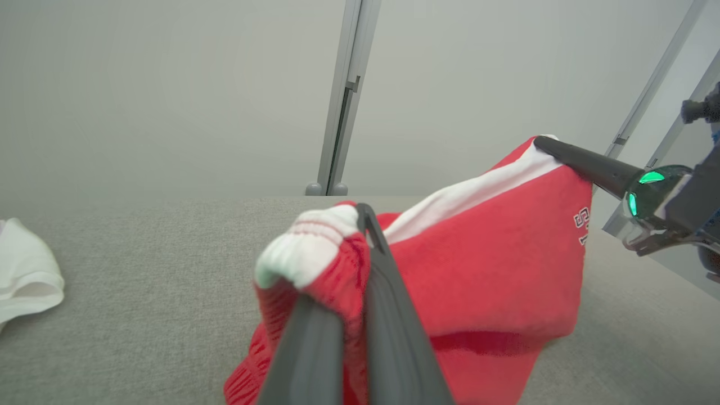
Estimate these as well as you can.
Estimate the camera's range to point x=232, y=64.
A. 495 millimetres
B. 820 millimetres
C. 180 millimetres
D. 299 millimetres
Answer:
A
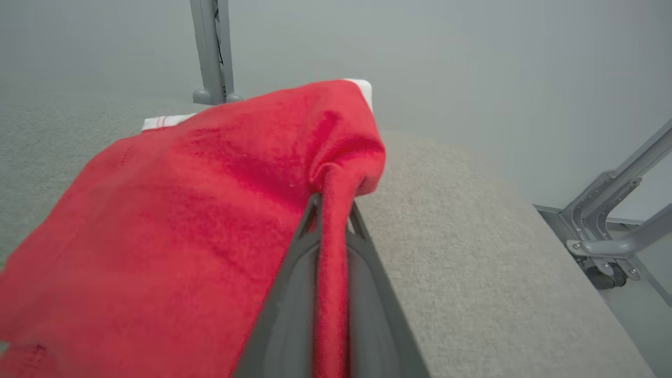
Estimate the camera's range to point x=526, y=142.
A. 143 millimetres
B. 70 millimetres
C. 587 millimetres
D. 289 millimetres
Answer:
C
